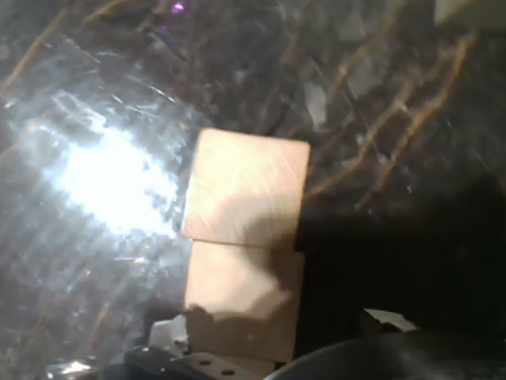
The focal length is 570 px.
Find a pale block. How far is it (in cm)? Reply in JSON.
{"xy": [249, 169], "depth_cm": 24.5}
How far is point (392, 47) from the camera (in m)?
0.298
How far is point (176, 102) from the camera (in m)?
0.298
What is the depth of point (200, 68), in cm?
29.8
